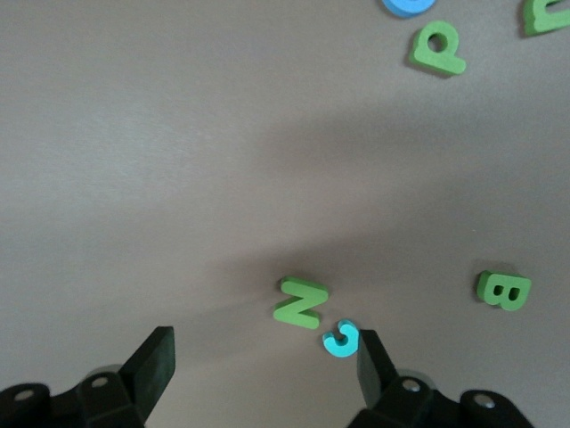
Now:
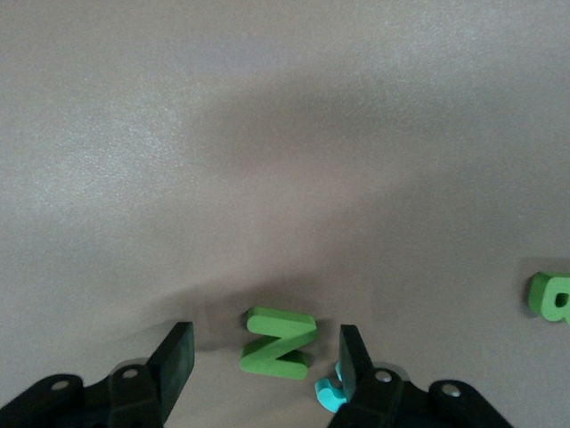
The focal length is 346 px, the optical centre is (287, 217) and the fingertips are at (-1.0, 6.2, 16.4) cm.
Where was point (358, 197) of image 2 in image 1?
[367, 199]
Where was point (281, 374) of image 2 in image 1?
[300, 324]
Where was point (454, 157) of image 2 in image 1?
[439, 177]
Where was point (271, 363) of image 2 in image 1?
[294, 315]
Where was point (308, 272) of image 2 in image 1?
[325, 254]
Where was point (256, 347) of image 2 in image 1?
[286, 303]
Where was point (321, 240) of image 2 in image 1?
[337, 232]
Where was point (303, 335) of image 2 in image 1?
[318, 298]
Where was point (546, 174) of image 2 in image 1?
[498, 197]
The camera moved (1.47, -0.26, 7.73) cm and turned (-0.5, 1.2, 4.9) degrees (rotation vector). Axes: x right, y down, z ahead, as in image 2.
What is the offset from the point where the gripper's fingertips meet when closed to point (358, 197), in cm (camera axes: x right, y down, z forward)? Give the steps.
Same point in image 1: (367, 199)
Lens distortion: small
Without the rotation = (367, 199) rotated by (0.5, -1.2, -4.9) degrees = (358, 190)
Disparity in y = 190 - 197 = -7 px, too small to triangulate
Depth: about 15.0 cm
Right of the camera = (x - centre x) * depth / focal length = (358 - 287) * 15.0 / 346 = 3.1 cm
Down from the camera = (y - centre y) * depth / focal length = (197 - 217) * 15.0 / 346 = -0.9 cm
Offset = (right, down, depth) - fingertips = (3.1, -0.9, 15.0) - (-1.0, 6.2, 16.4) = (4.1, -7.1, -1.4) cm
Would the fingertips close on that exact spot? no
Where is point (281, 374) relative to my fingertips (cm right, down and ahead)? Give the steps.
Same point in image 1: (300, 324)
Lens distortion: small
Without the rotation = (300, 324) rotated by (0.5, -1.2, -4.9) degrees = (302, 319)
Disparity in y = 319 - 374 = -55 px
Pixels from centre = 319 - 217 = 102 px
Depth = (focal length * move down - pixels from centre * move ahead) / disparity = (346 * (-0.26) - 102 * 7.73) / (-55) = (-89.96 - 788.46) / (-55) = -878.42 / (-55) = 16.0 cm
Right of the camera = (x - centre x) * depth / focal length = (281 - 287) * 16.0 / 346 = -0.3 cm
Down from the camera = (y - centre y) * depth / focal length = (374 - 217) * 16.0 / 346 = 7.3 cm
Offset = (right, down, depth) - fingertips = (-0.3, 7.3, 16.0) - (-1.0, 6.2, 16.4) = (0.7, 1.1, -0.4) cm
Would the fingertips close on that exact spot? maybe
